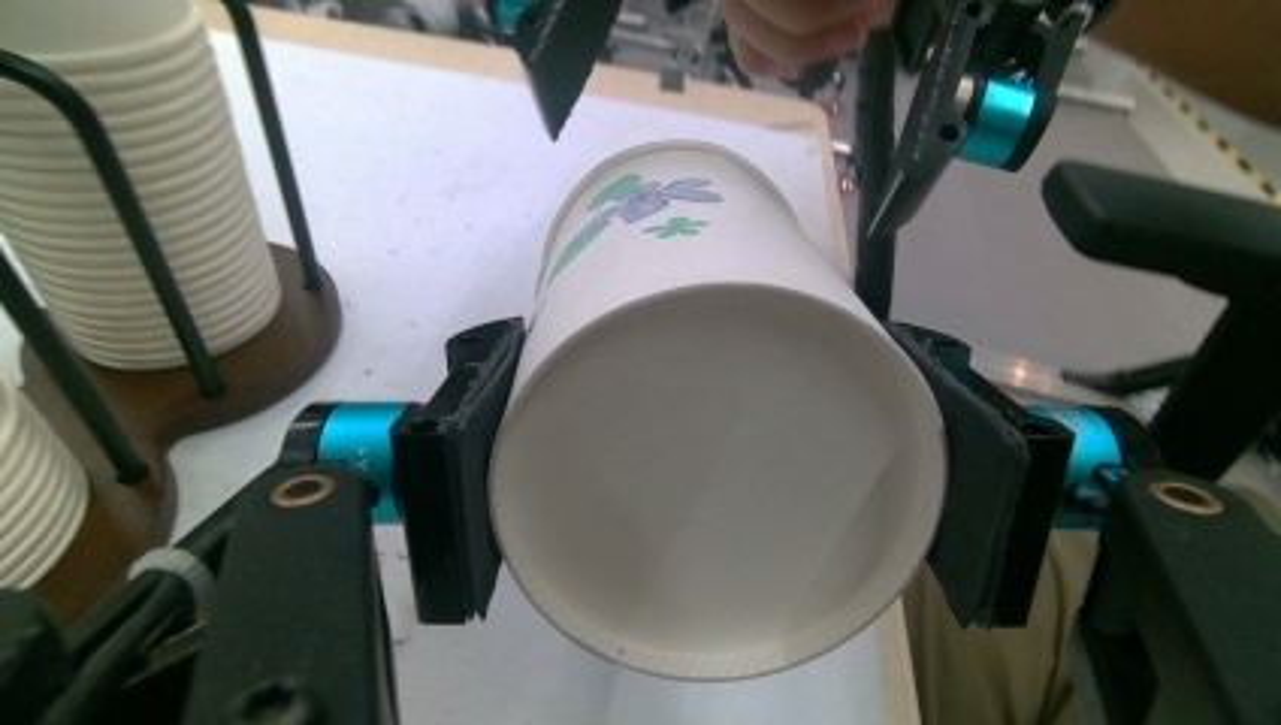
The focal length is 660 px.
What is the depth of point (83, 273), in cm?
20.2
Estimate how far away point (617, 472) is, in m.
0.079
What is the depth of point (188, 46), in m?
0.190
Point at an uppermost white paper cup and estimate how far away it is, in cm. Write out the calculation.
Location: (717, 472)
Endpoints: (522, 368), (943, 476)
Size in the image = √((943 - 522)² + (476 - 368)²) = 435 px
True size ≈ 5.2 cm
Depth = focal length · true size / size in the image = 660 · 5.2 / 435 = 7.9 cm
